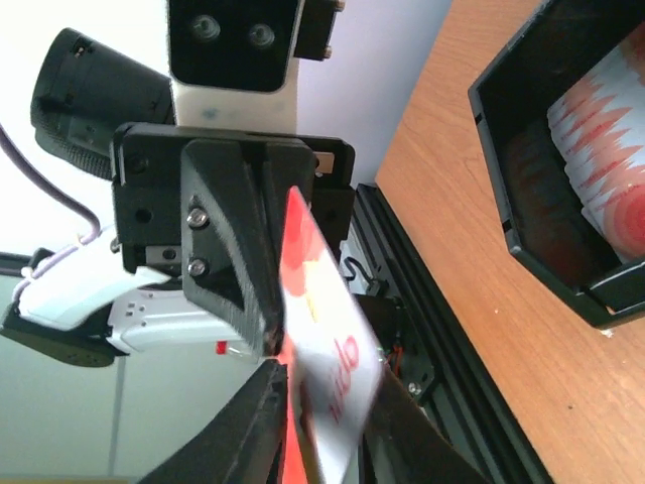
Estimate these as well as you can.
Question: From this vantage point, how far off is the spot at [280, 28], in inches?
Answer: About 5.2 inches.

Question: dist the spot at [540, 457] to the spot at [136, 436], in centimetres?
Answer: About 113.0 centimetres.

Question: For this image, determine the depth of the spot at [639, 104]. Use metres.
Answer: About 0.230 metres.

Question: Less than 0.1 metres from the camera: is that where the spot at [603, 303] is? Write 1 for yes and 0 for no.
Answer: 0

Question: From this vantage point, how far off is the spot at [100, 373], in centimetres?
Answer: About 92.3 centimetres.

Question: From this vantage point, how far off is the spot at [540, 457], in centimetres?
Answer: About 27.0 centimetres.

